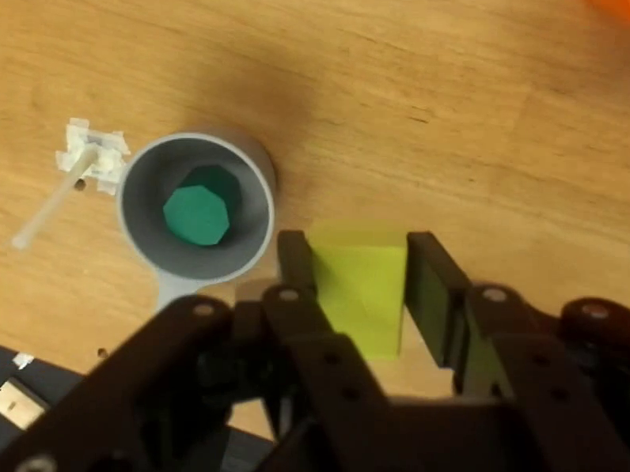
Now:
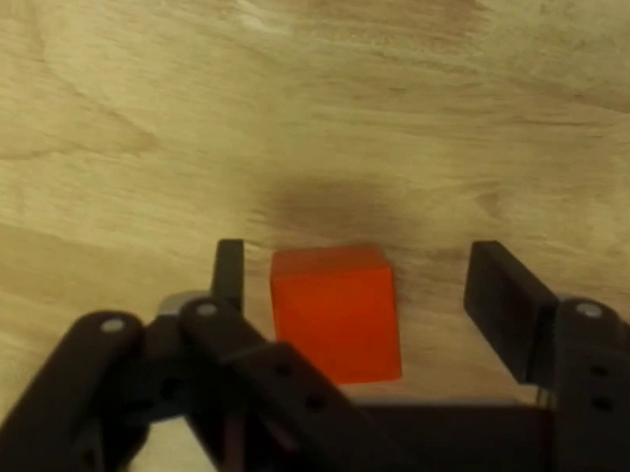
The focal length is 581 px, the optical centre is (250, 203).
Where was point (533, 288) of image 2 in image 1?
on the gripper
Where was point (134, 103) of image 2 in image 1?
out of view
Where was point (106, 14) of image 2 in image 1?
out of view
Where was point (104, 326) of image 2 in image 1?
on the gripper
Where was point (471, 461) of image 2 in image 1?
on the gripper
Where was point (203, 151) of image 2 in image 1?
out of view
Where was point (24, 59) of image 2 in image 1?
out of view
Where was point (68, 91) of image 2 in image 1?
out of view
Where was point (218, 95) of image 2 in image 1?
out of view
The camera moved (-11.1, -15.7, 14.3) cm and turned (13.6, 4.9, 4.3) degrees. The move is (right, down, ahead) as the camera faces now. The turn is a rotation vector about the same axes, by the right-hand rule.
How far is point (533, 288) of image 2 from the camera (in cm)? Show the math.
Same point in image 1: it moves with the camera, so can't triangulate
Depth ~ 13.2 cm
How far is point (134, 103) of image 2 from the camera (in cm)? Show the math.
Same point in image 1: out of view, so can't triangulate
Depth ~ 17.8 cm
